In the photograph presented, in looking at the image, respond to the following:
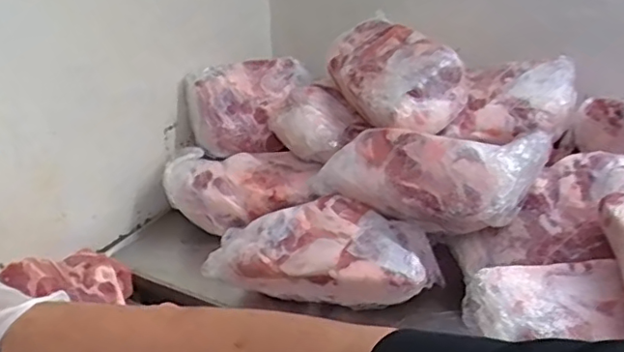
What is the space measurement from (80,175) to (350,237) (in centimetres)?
54.2

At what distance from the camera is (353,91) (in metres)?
1.229

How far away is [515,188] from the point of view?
967 mm

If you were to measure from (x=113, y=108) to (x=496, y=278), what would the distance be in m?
0.798

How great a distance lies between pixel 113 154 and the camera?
1199 mm

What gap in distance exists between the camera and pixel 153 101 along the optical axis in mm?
1267

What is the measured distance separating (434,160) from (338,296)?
29.0 cm

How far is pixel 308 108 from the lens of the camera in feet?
4.008

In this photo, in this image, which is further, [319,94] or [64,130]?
[319,94]

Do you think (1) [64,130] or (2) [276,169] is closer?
(1) [64,130]

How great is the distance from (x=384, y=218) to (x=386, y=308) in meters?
0.162

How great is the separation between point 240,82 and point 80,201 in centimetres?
44.1

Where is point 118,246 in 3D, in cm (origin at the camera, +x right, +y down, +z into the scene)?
(-41.5, 15.0, 125.4)

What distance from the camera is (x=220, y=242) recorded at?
3.931ft

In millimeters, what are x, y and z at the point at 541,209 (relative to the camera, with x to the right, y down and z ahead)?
(405, 59, 1034)

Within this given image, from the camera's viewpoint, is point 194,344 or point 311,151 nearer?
point 194,344

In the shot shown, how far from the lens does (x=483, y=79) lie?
4.262 feet

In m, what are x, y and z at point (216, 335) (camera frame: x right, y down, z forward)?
(-0.066, 0.110, 0.405)

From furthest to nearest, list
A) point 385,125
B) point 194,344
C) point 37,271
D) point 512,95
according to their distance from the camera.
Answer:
point 512,95, point 385,125, point 37,271, point 194,344

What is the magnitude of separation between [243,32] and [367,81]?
1.397 ft

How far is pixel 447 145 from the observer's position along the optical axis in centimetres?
103.6

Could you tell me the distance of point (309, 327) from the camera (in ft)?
1.324

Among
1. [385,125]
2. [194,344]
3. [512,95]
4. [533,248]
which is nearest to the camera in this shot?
[194,344]
